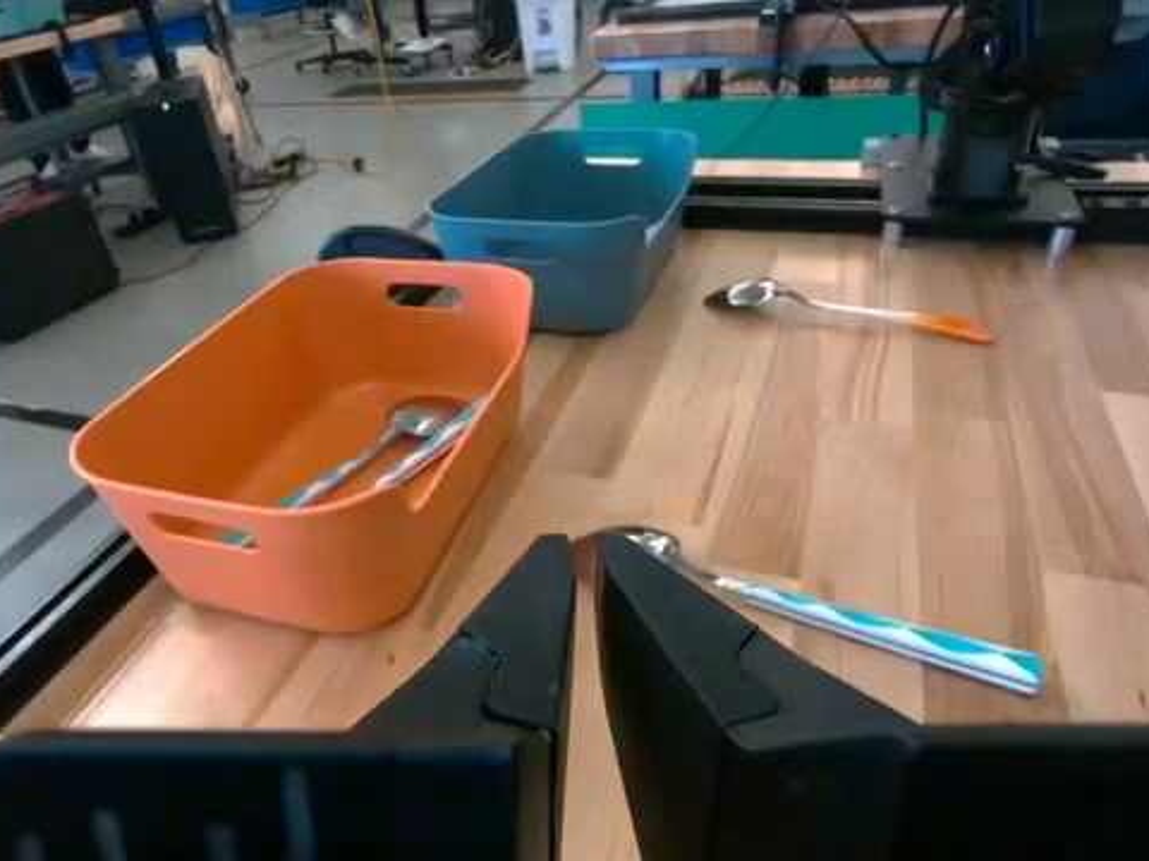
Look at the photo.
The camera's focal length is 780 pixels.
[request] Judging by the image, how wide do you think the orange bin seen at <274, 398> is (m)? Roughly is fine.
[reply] 0.21 m
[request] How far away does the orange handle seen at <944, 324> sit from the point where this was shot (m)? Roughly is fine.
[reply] 0.46 m
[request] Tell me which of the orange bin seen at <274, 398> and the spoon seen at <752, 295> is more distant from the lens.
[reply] the spoon
